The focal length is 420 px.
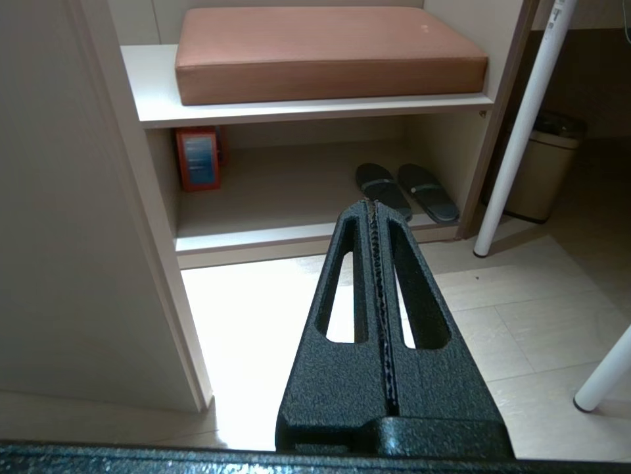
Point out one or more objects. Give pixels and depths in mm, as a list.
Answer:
- bin [540, 174]: 1244 mm

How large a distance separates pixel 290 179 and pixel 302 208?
0.144 metres

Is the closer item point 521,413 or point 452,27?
point 521,413

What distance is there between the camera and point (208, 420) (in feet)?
2.764

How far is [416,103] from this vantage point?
973 millimetres

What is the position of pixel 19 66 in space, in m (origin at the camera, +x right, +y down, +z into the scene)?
(-0.286, -0.164, 0.421)

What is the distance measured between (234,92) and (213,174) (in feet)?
1.363

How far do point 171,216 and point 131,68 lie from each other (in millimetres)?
379

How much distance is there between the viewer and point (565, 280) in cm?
113.8

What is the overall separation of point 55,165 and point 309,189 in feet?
2.886

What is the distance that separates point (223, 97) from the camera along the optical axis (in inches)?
36.44

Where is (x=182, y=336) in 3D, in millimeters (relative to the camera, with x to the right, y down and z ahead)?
(-211, 158, 685)

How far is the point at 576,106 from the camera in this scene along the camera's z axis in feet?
5.565

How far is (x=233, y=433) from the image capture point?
822mm

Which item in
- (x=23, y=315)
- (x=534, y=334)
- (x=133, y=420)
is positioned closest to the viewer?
(x=23, y=315)

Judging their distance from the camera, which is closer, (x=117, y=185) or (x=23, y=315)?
(x=117, y=185)

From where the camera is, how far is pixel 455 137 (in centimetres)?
119.0

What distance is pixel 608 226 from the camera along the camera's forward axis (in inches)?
51.57
